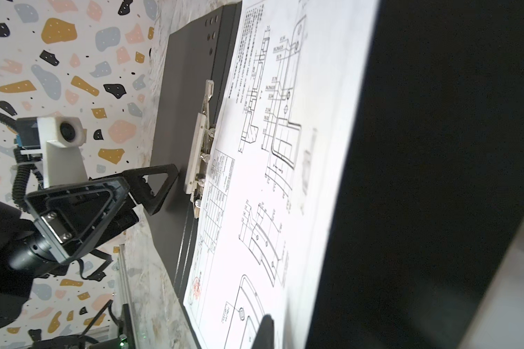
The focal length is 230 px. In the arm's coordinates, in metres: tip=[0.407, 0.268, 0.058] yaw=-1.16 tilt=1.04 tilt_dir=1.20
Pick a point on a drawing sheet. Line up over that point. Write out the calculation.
Drawing sheet: pixel (287, 117)
Going straight down, the gripper lands at: (329, 309)
Gap right in the picture ≈ -0.022 m
Gap up in the picture ≈ 0.102 m
Picture right, in the arm's axes = (cos(yaw), sin(yaw)) = (cos(-1.16), sin(-1.16)) = (0.399, -0.917)
Picture up, in the arm's axes = (-sin(yaw), cos(yaw)) = (0.917, 0.399)
Move = gap right * picture right + gap up * picture up = -0.022 * (0.399, -0.917) + 0.102 * (0.917, 0.399) = (0.085, 0.061) m
New position = tip + move = (0.407, 0.268) + (0.085, 0.061) = (0.492, 0.329) m
Length of the move = sqrt(0.085^2 + 0.061^2) = 0.105 m
Lined up already (within 0.02 m)? 0.105 >= 0.02, so no
